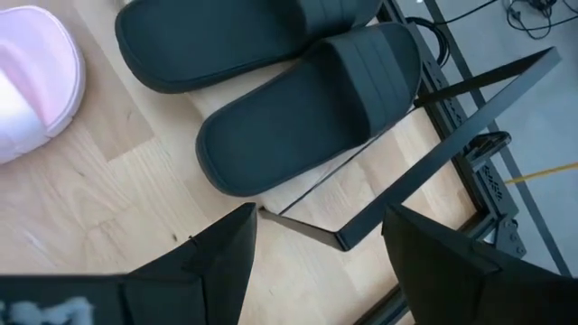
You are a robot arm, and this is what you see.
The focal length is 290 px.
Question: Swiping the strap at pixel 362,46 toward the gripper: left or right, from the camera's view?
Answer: left

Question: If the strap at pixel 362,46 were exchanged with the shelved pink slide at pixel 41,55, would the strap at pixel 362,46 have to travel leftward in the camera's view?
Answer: yes

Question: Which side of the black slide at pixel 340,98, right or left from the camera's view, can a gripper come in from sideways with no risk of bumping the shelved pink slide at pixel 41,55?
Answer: right

